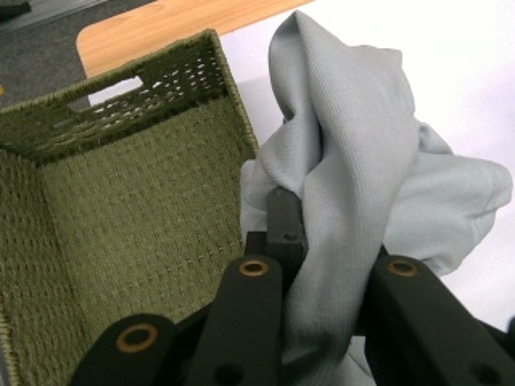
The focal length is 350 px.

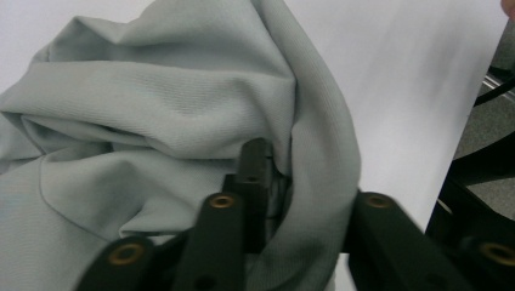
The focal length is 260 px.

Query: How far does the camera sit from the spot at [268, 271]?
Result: 85 mm.
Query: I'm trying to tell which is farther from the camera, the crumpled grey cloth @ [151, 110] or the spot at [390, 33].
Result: The spot at [390, 33].
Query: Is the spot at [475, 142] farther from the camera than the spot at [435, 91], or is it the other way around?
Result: The spot at [475, 142].
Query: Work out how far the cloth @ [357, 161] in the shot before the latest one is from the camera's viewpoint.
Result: 83 mm.
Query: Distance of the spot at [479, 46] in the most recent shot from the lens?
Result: 275 mm.
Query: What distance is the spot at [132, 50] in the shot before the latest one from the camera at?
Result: 474 mm.
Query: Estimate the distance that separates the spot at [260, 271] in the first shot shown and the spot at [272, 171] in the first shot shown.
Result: 38 mm.
